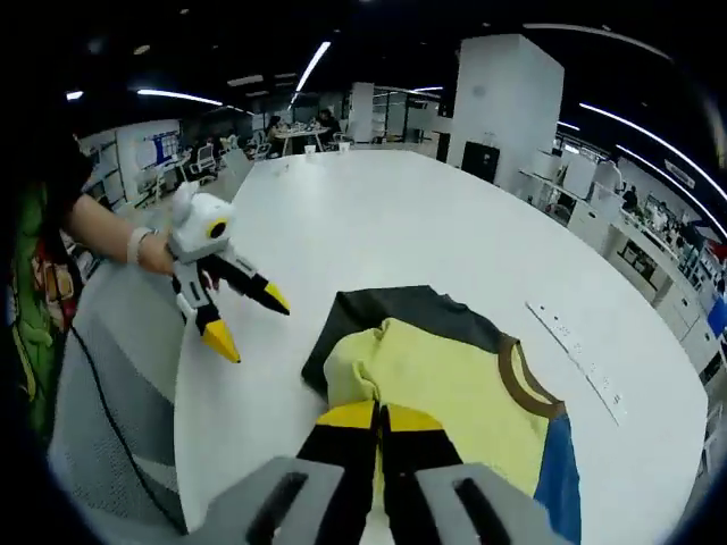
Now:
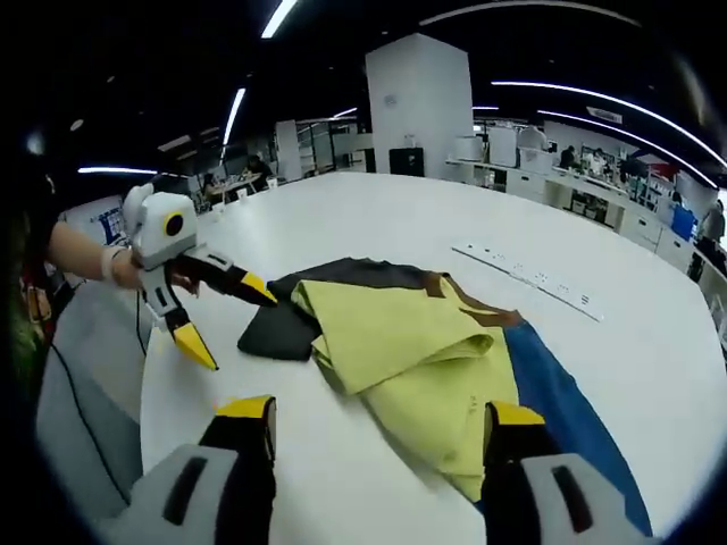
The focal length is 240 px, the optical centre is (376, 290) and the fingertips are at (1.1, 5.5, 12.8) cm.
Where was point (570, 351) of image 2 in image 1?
[586, 451]
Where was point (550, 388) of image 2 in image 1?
[560, 488]
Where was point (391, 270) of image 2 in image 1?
[471, 321]
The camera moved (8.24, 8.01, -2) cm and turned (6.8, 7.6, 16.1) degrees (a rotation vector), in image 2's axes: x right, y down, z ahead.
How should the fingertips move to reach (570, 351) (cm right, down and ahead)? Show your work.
In image 1: (586, 451)
Lens distortion: too large to triangulate
Estimated depth ≈ 20.1 cm
Right of the camera ≈ 22.2 cm
Down from the camera ≈ 6.9 cm
From the fingertips = (right, down, depth) - fingertips = (22.2, 6.9, 20.1) - (1.1, 5.5, 12.8) = (21.1, 1.4, 7.3) cm
Between the fingers? no
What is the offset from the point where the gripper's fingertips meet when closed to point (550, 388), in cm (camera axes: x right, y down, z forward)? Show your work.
In image 1: (560, 488)
Lens distortion: too large to triangulate
Estimated depth ≈ 16.8 cm
Right of the camera ≈ 16.4 cm
Down from the camera ≈ 9.2 cm
From the fingertips = (right, down, depth) - fingertips = (16.4, 9.2, 16.8) - (1.1, 5.5, 12.8) = (15.3, 3.7, 4.0) cm
Between the fingers? no
